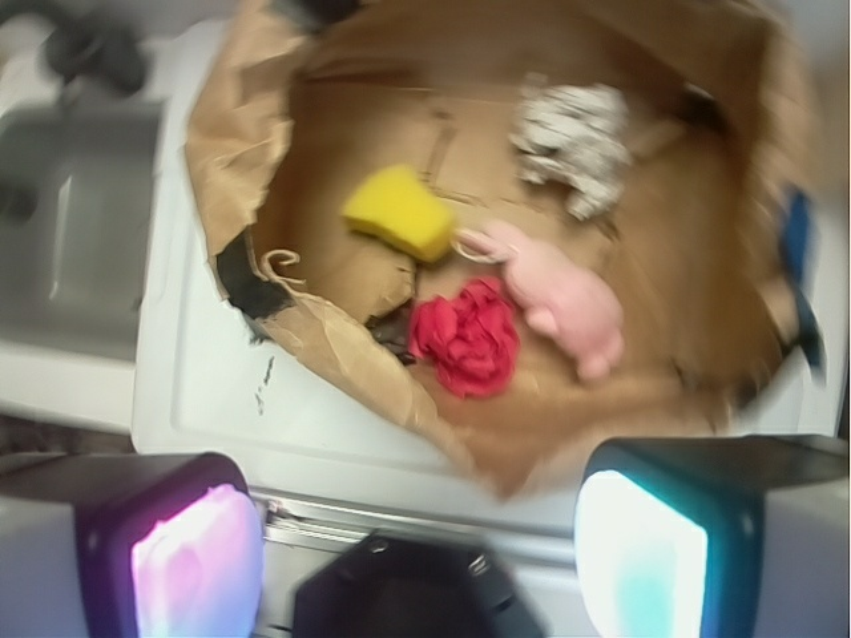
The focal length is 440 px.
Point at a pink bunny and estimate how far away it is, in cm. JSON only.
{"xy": [572, 306], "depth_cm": 21.4}
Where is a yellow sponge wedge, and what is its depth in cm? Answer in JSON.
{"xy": [391, 206], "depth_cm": 22.5}
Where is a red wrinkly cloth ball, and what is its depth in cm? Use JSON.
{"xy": [466, 332], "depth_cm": 22.1}
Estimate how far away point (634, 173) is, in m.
0.244
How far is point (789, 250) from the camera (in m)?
0.145
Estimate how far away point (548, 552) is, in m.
0.262
